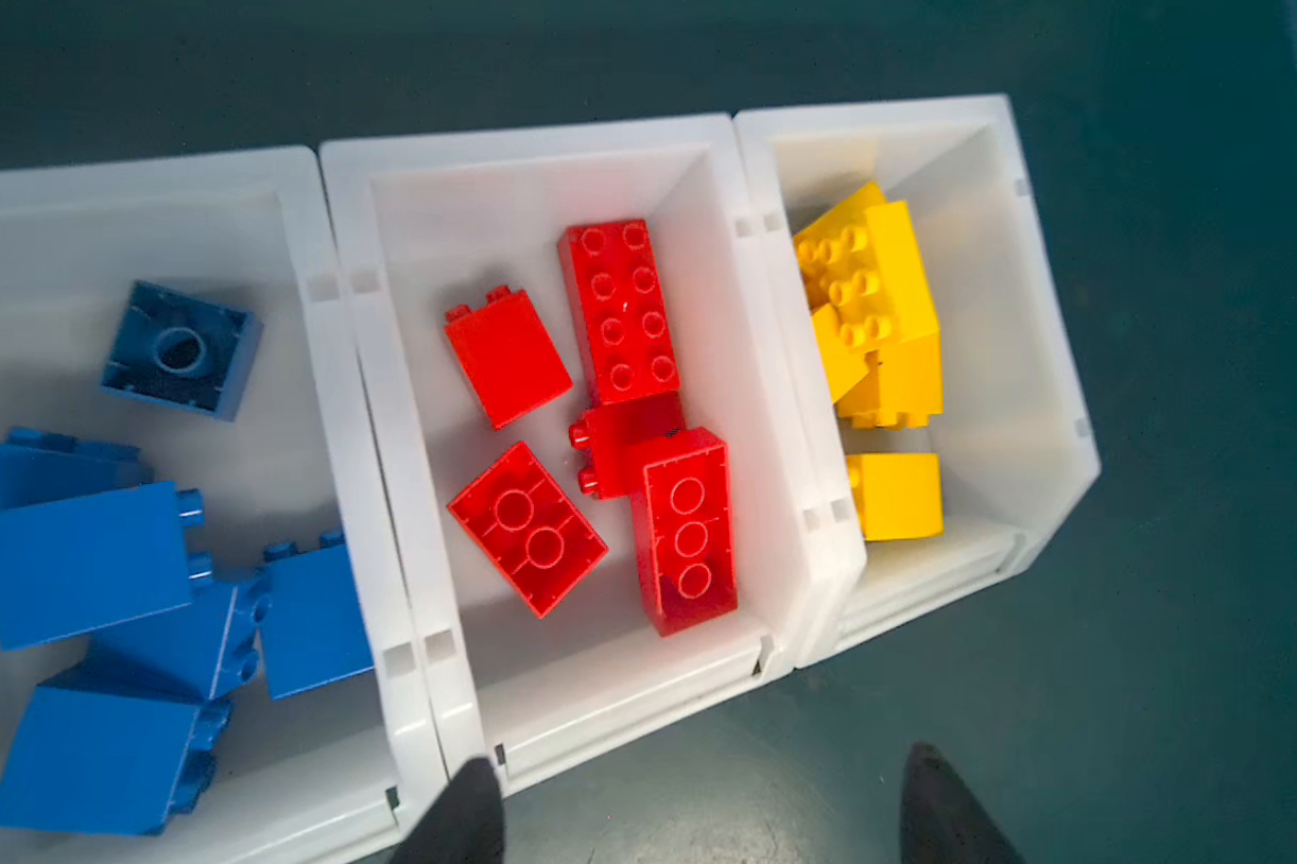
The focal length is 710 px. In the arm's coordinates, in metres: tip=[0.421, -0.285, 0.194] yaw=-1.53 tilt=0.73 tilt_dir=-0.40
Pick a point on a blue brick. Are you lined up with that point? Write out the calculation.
Blue brick: pixel (109, 761)
Going straight down, the gripper lands at: (523, 593)
Gap right in the image ≈ -0.106 m
Gap up in the image ≈ -0.033 m
Image right, in the arm's axes = (cos(yaw), sin(yaw)) = (cos(-1.53), sin(-1.53)) = (0.041, -0.999)
Image up, in the arm's axes = (-sin(yaw), cos(yaw)) = (0.999, 0.041)
Move = gap right × image right + gap up × image up = -0.106 × (0.041, -0.999) + (-0.033) × (0.999, 0.041) = (-0.037, 0.105) m
Goal = tip + move = (0.421, -0.285) + (-0.037, 0.105) = (0.384, -0.180) m
Distance to move = √((-0.037)² + 0.105²) = 0.111 m
Lined up (within 0.02 m)? 0.111 ≥ 0.02, so no
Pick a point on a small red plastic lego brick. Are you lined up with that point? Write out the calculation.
Small red plastic lego brick: pixel (513, 508)
Going straight down, the gripper lands at: (523, 593)
Gap right in the image ≈ -0.004 m
Gap up in the image ≈ 0.026 m
Image right, in the arm's axes = (cos(yaw), sin(yaw)) = (cos(-1.53), sin(-1.53)) = (0.041, -0.999)
Image up, in the arm's axes = (-sin(yaw), cos(yaw)) = (0.999, 0.041)
Move = gap right × image right + gap up × image up = -0.004 × (0.041, -0.999) + 0.026 × (0.999, 0.041) = (0.026, 0.005) m
Goal = tip + move = (0.421, -0.285) + (0.026, 0.005) = (0.447, -0.280) m
Distance to move = √(0.026² + 0.005²) = 0.026 m
Lined up (within 0.02 m)? 0.026 ≥ 0.02, so no
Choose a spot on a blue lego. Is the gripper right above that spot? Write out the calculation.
Blue lego: pixel (187, 345)
Going straight down, the gripper lands at: (523, 593)
Gap right in the image ≈ -0.102 m
Gap up in the image ≈ 0.073 m
Image right, in the arm's axes = (cos(yaw), sin(yaw)) = (cos(-1.53), sin(-1.53)) = (0.041, -0.999)
Image up, in the arm's axes = (-sin(yaw), cos(yaw)) = (0.999, 0.041)
Move = gap right × image right + gap up × image up = -0.102 × (0.041, -0.999) + 0.073 × (0.999, 0.041) = (0.069, 0.105) m
Goal = tip + move = (0.421, -0.285) + (0.069, 0.105) = (0.490, -0.180) m
Distance to move = √(0.069² + 0.105²) = 0.126 m
Lined up (within 0.02 m)? 0.126 ≥ 0.02, so no
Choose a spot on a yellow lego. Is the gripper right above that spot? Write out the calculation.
Yellow lego: pixel (895, 482)
Going straight down, the gripper lands at: (523, 593)
Gap right in the image ≈ 0.141 m
Gap up in the image ≈ 0.033 m
Image right, in the arm's axes = (cos(yaw), sin(yaw)) = (cos(-1.53), sin(-1.53)) = (0.041, -0.999)
Image up, in the arm's axes = (-sin(yaw), cos(yaw)) = (0.999, 0.041)
Move = gap right × image right + gap up × image up = 0.141 × (0.041, -0.999) + 0.033 × (0.999, 0.041) = (0.039, -0.140) m
Goal = tip + move = (0.421, -0.285) + (0.039, -0.140) = (0.460, -0.425) m
Distance to move = √(0.039² + (-0.140)²) = 0.145 m
Lined up (within 0.02 m)? 0.145 ≥ 0.02, so no
